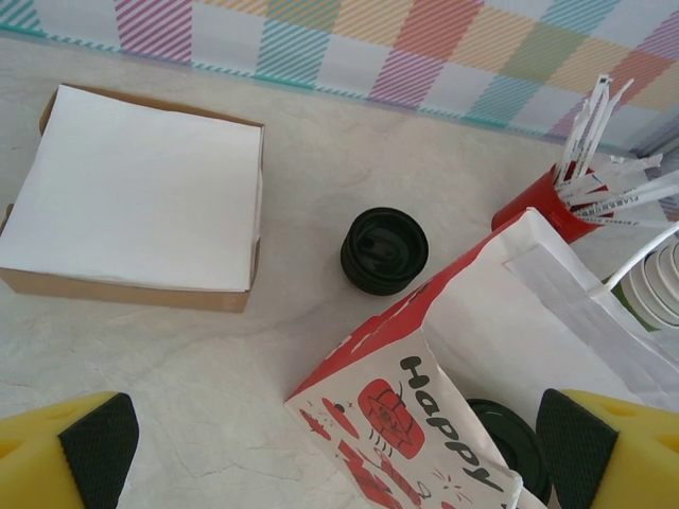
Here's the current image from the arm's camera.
The distance between the lens and the white-topped cardboard box @ (135, 211) is 14.9 inches.
The width of the round black lid @ (385, 248) is 3.4 inches.
